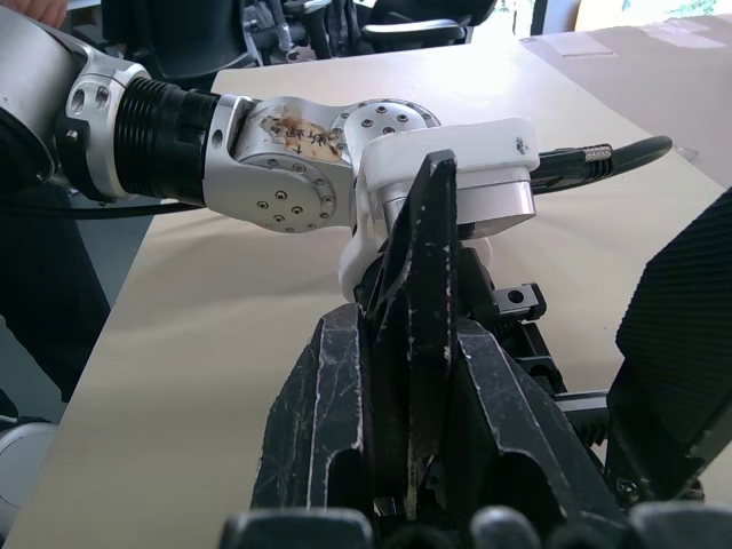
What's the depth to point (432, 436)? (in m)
about 0.074 meters
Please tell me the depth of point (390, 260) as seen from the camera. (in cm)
about 8.7 centimeters
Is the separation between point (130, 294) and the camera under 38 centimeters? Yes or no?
yes
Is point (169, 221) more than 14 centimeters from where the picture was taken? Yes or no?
yes
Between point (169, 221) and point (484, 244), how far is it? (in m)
about 0.229 meters
